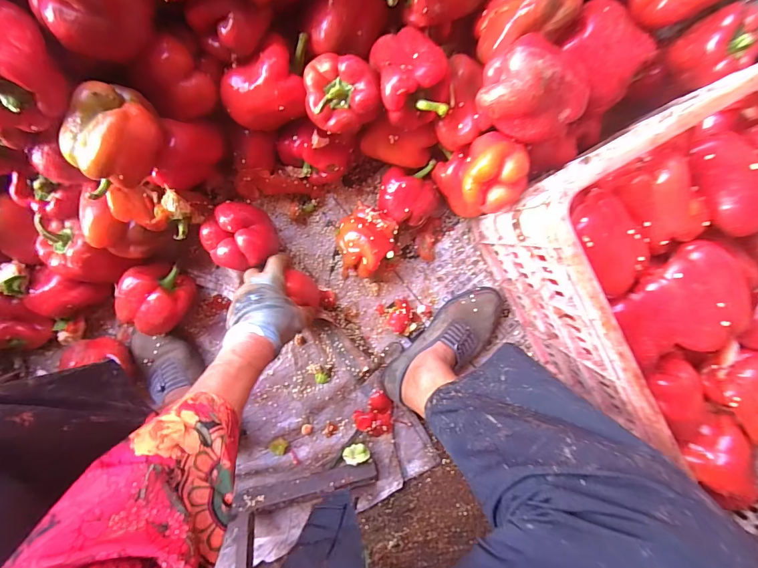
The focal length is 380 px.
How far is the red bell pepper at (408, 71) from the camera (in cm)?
44.3
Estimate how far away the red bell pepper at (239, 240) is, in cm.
53.5
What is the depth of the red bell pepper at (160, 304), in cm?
55.9
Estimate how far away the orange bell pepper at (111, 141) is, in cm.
39.8
